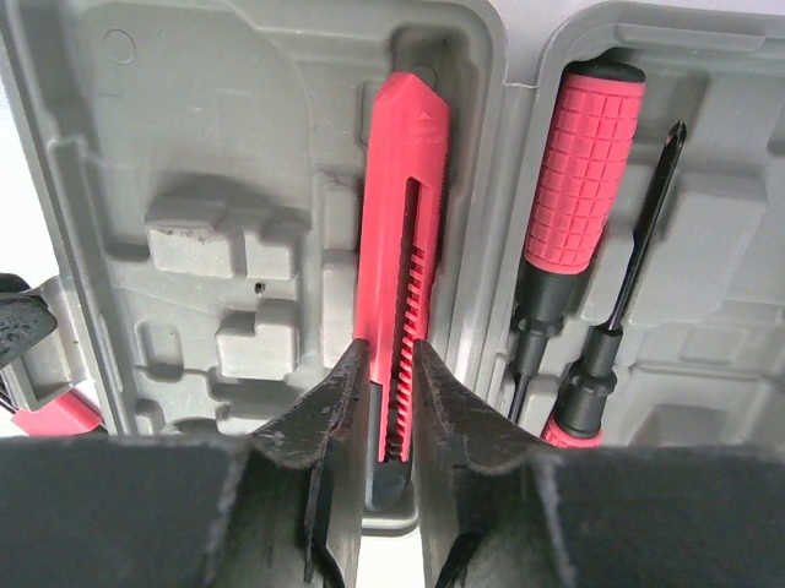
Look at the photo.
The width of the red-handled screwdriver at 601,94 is 19 millimetres.
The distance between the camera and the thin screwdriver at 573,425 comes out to 170 millimetres.
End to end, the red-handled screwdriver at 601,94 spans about 96 millimetres.
